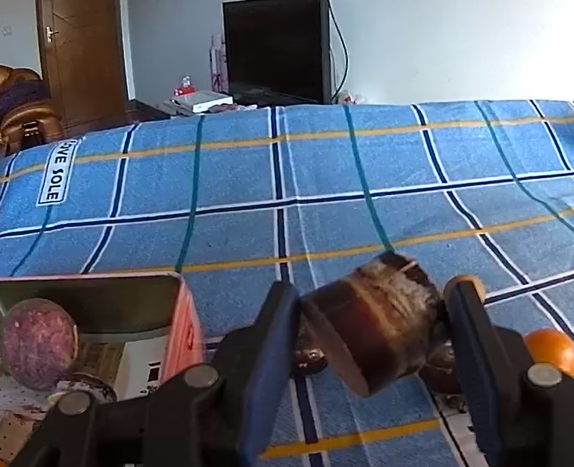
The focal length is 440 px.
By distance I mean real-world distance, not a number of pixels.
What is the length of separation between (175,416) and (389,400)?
15.0cm

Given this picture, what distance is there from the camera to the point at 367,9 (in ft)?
4.95

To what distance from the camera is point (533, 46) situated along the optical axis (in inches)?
41.34

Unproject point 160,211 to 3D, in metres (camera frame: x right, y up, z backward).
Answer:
(-0.115, 0.018, -0.385)

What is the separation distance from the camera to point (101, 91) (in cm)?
400.5

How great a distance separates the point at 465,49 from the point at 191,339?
1370 mm

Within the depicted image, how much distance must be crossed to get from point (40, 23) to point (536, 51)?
413.7cm

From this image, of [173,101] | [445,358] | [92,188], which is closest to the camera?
[445,358]

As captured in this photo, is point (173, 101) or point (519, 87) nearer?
point (519, 87)

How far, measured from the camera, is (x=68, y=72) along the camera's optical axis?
372.3cm

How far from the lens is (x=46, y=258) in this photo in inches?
13.43

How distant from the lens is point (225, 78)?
2.32 meters

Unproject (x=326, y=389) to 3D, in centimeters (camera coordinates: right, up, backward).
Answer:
(1.7, -7.9, -21.0)

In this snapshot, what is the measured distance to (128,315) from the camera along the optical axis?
0.808 ft

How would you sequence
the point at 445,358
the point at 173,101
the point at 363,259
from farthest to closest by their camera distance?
the point at 173,101
the point at 363,259
the point at 445,358

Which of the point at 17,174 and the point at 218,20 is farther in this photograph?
the point at 218,20

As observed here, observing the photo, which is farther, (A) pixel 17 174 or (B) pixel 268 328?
(A) pixel 17 174

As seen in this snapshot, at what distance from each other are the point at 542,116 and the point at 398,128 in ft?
0.60

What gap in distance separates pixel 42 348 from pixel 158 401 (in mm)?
158

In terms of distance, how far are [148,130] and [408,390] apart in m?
0.36

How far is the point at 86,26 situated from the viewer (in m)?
3.64

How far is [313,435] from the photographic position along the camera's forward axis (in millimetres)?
187

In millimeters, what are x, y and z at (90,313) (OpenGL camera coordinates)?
(-121, -50, -245)
